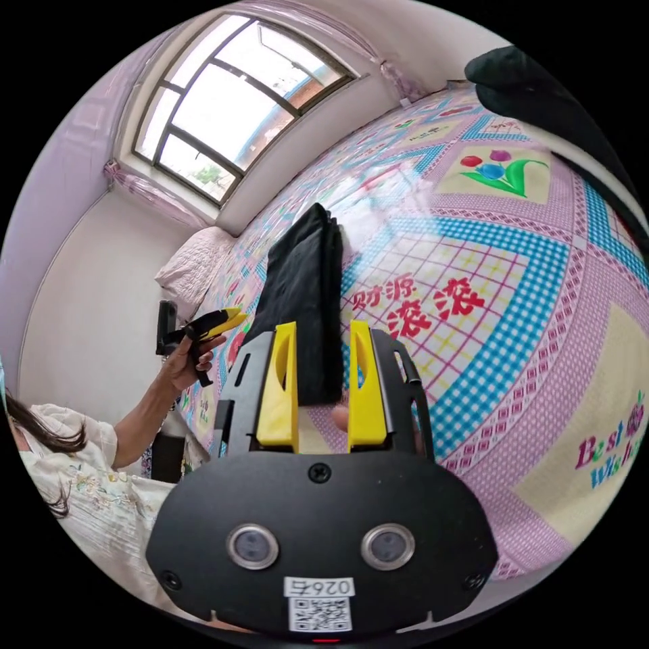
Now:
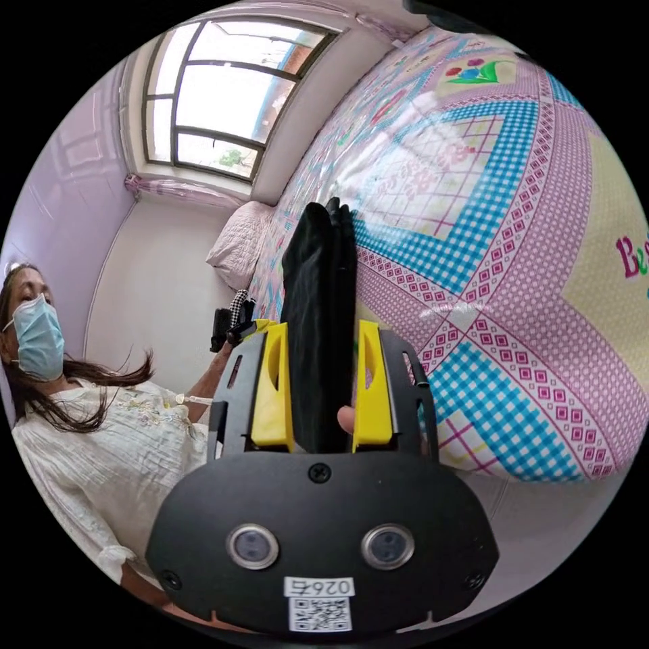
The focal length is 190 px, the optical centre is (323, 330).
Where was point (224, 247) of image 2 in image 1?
[176, 268]
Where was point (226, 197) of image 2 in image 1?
[192, 215]
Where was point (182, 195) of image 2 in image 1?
[151, 200]
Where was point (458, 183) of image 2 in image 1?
[450, 338]
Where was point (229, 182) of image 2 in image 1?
[199, 201]
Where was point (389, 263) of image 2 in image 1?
hidden
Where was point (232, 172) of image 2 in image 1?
[205, 190]
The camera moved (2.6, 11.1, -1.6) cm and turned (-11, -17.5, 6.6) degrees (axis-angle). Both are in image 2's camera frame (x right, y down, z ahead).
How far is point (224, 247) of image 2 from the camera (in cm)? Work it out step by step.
Match in image 1: (176, 268)
Lens distortion: too large to triangulate
Depth ≈ 180.2 cm
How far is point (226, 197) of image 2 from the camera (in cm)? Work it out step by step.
Match in image 1: (192, 215)
Lens distortion: too large to triangulate
Depth ≈ 177.9 cm
